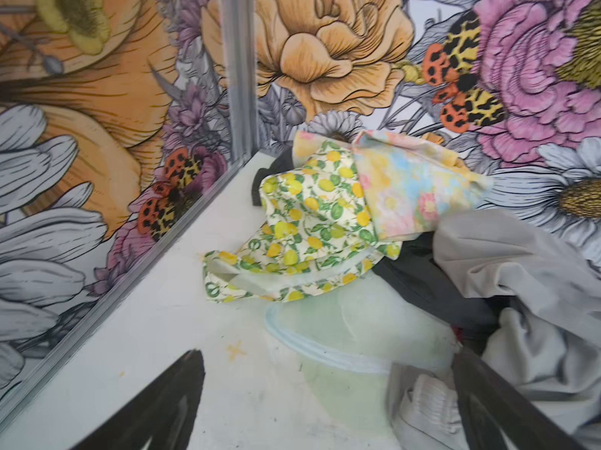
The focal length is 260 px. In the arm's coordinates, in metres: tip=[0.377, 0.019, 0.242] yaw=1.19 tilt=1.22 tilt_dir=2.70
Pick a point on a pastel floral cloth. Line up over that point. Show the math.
Pastel floral cloth: at (416, 179)
Going straight down, the gripper lands at: (287, 438)
Offset right in the picture ≈ 0.168 m
Offset up in the picture ≈ 0.299 m
Picture right, in the arm's axes = (cos(yaw), sin(yaw)) = (cos(1.19), sin(1.19)) = (0.372, 0.928)
Picture up, in the arm's axes = (-sin(yaw), cos(yaw)) = (-0.928, 0.372)
Move = offset right × picture right + offset up × picture up = 0.168 × (0.372, 0.928) + 0.299 × (-0.928, 0.372) = (-0.215, 0.267) m
New position = tip + move = (0.377, 0.019) + (-0.215, 0.267) = (0.162, 0.286) m
Distance to move = √((-0.215)² + 0.267²) = 0.343 m
Already lined up (within 0.02 m)? 0.343 ≥ 0.02, so no
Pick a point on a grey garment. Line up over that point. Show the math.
Grey garment: at (576, 347)
Going straight down, the gripper lands at: (287, 438)
Offset right in the picture ≈ 0.253 m
Offset up in the picture ≈ 0.053 m
Picture right, in the arm's axes = (cos(yaw), sin(yaw)) = (cos(1.19), sin(1.19)) = (0.372, 0.928)
Picture up, in the arm's axes = (-sin(yaw), cos(yaw)) = (-0.928, 0.372)
Move = offset right × picture right + offset up × picture up = 0.253 × (0.372, 0.928) + 0.053 × (-0.928, 0.372) = (0.045, 0.255) m
New position = tip + move = (0.377, 0.019) + (0.045, 0.255) = (0.422, 0.274) m
Distance to move = √(0.045² + 0.255²) = 0.259 m
Already lined up (within 0.02 m)? 0.259 ≥ 0.02, so no
